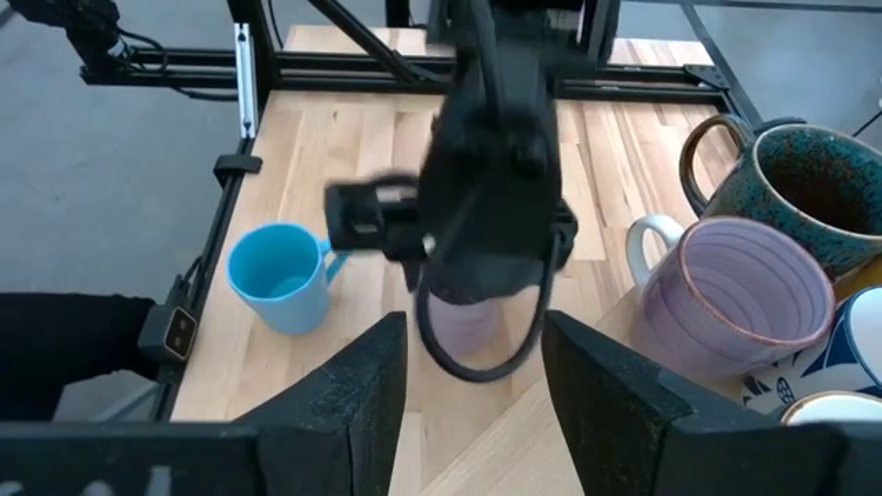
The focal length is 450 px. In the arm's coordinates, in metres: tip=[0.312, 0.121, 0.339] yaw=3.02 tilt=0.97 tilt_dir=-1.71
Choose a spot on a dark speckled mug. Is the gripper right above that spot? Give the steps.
Dark speckled mug: pixel (801, 185)
Spot straight below the gripper: (445, 469)
Error right in the picture ≈ 0.267 m
Error up in the picture ≈ 0.183 m
Picture right, in the arm's axes = (cos(yaw), sin(yaw)) = (cos(3.02), sin(3.02)) = (-0.993, 0.121)
Picture up, in the arm's axes = (-sin(yaw), cos(yaw)) = (-0.121, -0.993)
Move = error right · picture right + error up · picture up = 0.267 · (-0.993, 0.121) + 0.183 · (-0.121, -0.993) = (-0.287, -0.149) m
New position = tip + move = (0.312, 0.121) + (-0.287, -0.149) = (0.025, -0.028) m
Distance to move = √((-0.287)² + (-0.149)²) = 0.323 m
Lined up (within 0.02 m)? 0.323 ≥ 0.02, so no
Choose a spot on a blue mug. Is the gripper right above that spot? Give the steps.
Blue mug: pixel (280, 276)
Spot straight below the gripper: (445, 469)
Error right in the picture ≈ -0.175 m
Error up in the picture ≈ 0.209 m
Picture right, in the arm's axes = (cos(yaw), sin(yaw)) = (cos(3.02), sin(3.02)) = (-0.993, 0.121)
Picture up, in the arm's axes = (-sin(yaw), cos(yaw)) = (-0.121, -0.993)
Move = error right · picture right + error up · picture up = -0.175 · (-0.993, 0.121) + 0.209 · (-0.121, -0.993) = (0.148, -0.229) m
New position = tip + move = (0.312, 0.121) + (0.148, -0.229) = (0.460, -0.108) m
Distance to move = √(0.148² + (-0.229)²) = 0.273 m
Lined up (within 0.02 m)? 0.273 ≥ 0.02, so no
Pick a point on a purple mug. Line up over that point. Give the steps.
Purple mug: pixel (736, 301)
Spot straight below the gripper: (445, 469)
Error right in the picture ≈ 0.200 m
Error up in the picture ≈ 0.099 m
Picture right, in the arm's axes = (cos(yaw), sin(yaw)) = (cos(3.02), sin(3.02)) = (-0.993, 0.121)
Picture up, in the arm's axes = (-sin(yaw), cos(yaw)) = (-0.121, -0.993)
Move = error right · picture right + error up · picture up = 0.200 · (-0.993, 0.121) + 0.099 · (-0.121, -0.993) = (-0.211, -0.074) m
New position = tip + move = (0.312, 0.121) + (-0.211, -0.074) = (0.101, 0.047) m
Distance to move = √((-0.211)² + (-0.074)²) = 0.224 m
Already lined up (within 0.02 m)? 0.224 ≥ 0.02, so no
